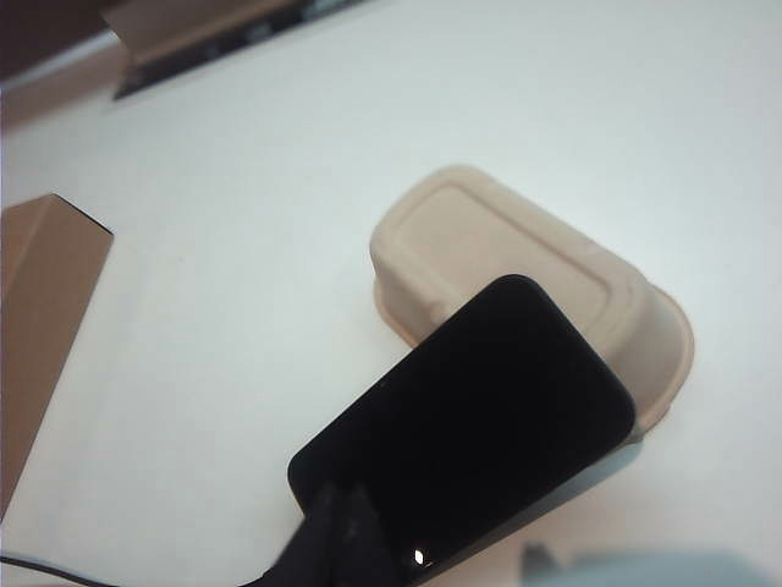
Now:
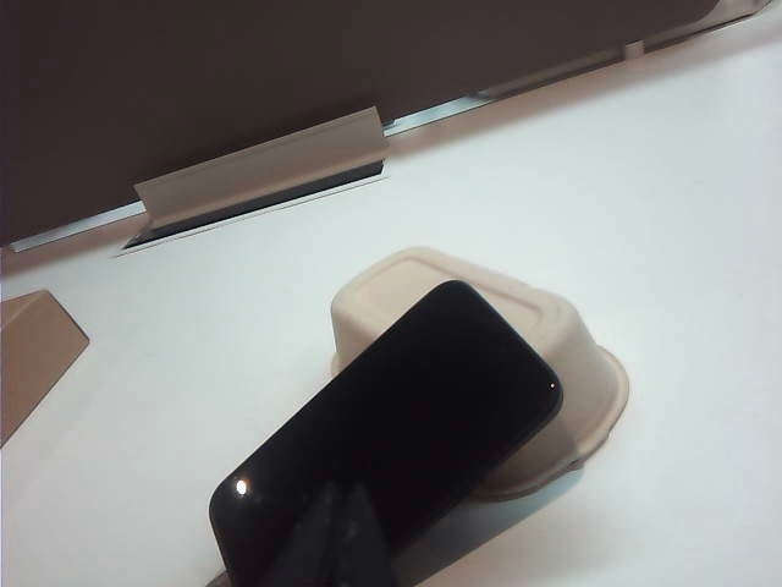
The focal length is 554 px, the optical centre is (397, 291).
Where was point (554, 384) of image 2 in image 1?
[628, 413]
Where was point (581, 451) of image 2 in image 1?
[641, 424]
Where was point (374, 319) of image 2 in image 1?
[421, 278]
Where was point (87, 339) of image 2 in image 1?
[110, 234]
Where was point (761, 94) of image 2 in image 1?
out of view
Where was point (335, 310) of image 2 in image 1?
[374, 255]
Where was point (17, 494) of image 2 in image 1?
[95, 418]
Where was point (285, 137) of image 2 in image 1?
out of view
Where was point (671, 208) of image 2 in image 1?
[759, 84]
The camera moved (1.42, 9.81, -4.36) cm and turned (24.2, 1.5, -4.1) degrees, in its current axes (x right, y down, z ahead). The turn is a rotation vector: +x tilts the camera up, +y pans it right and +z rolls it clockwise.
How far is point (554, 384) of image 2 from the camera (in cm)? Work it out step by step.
Match in image 1: (628, 413)
Lens distortion: small
Without the rotation = (628, 413) rotated by (-24.2, -1.5, 4.1) degrees = (639, 720)
Disparity in y = 720 - 384 = 336 px
Pixels from centre = 720 - 291 = 429 px
Depth = (focal length · move down - pixels from centre · move ahead) / disparity = (554 · 9.81 - 429 · (-4.36)) / 336 = (5434.74 - (-1870.44)) / 336 = 7305.18 / 336 = 21.7 cm
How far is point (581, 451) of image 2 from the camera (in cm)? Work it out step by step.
Match in image 1: (641, 424)
Lens distortion: small
Without the rotation = (641, 424) rotated by (-24.2, -1.5, 4.1) degrees = (657, 738)
Disparity in y = 738 - 451 = 287 px
Pixels from centre = 738 - 291 = 447 px
Depth = (focal length · move down - pixels from centre · move ahead) / disparity = (554 · 9.81 - 447 · (-4.36)) / 287 = (5434.74 - (-1948.92)) / 287 = 7383.66 / 287 = 25.7 cm
